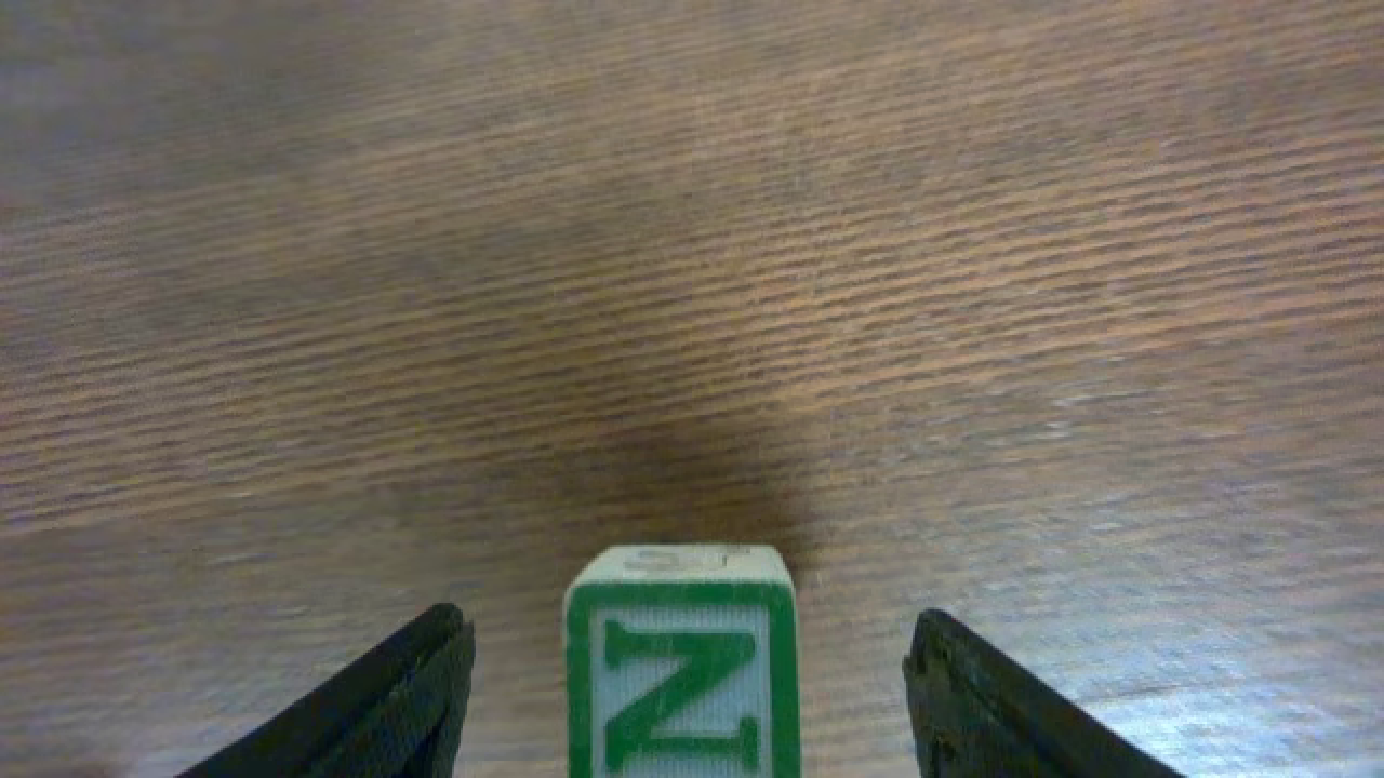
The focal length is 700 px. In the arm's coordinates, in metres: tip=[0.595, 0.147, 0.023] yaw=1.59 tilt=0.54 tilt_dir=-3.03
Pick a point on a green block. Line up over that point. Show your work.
Green block: pixel (680, 647)
Spot straight below the gripper: (684, 644)
Gap right in the image ≈ 0.000 m
Gap up in the image ≈ 0.002 m
Image right, in the arm's axes = (cos(yaw), sin(yaw)) = (cos(1.59), sin(1.59)) = (-0.019, 1.000)
Image up, in the arm's axes = (-sin(yaw), cos(yaw)) = (-1.000, -0.019)
Move = gap right · image right + gap up · image up = 0.000 · (-0.019, 1.000) + 0.002 · (-1.000, -0.019) = (-0.002, 0.000) m
Goal = tip + move = (0.595, 0.147) + (-0.002, 0.000) = (0.593, 0.147) m
Length of the move = √((-0.002)² + 0.000²) = 0.002 m
Lined up already (within 0.02 m)? 0.002 < 0.02, so yes
